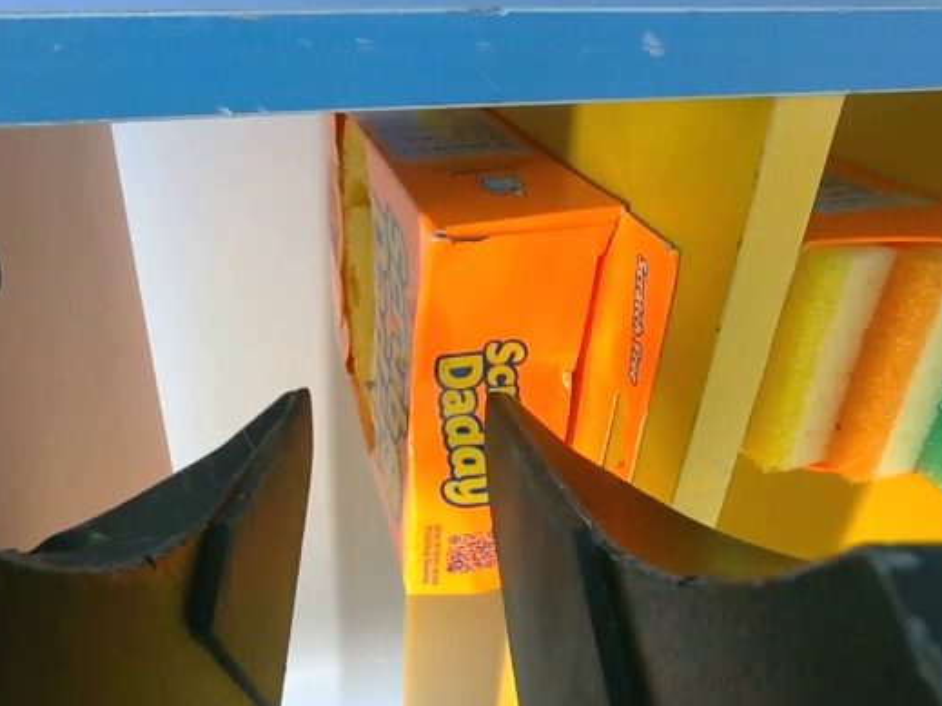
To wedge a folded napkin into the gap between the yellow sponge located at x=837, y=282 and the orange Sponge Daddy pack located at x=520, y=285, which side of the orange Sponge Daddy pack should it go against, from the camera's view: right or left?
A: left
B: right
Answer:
B
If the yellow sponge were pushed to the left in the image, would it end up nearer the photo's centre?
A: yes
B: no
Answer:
A
